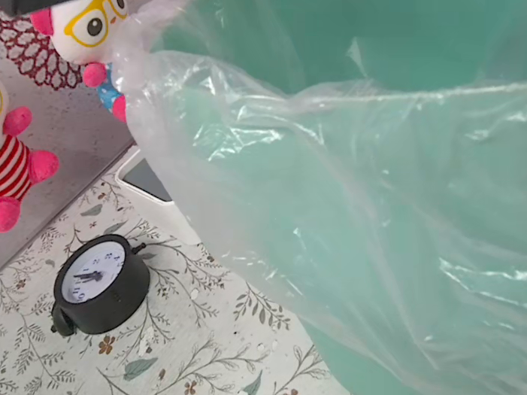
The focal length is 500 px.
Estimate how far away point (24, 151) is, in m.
0.628
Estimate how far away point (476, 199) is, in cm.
14.0
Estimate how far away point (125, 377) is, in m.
0.441
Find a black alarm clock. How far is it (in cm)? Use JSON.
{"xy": [102, 282], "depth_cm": 49.6}
